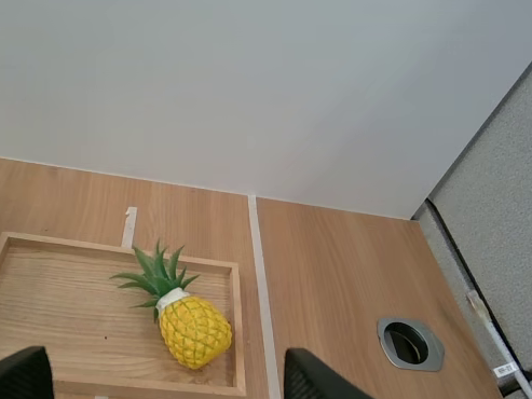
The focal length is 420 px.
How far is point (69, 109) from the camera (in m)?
0.50
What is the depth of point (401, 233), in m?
0.62
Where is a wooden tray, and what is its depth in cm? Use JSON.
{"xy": [45, 292], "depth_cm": 42.3}
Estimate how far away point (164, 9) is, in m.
0.42
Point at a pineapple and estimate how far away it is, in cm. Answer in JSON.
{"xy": [194, 329], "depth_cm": 36.9}
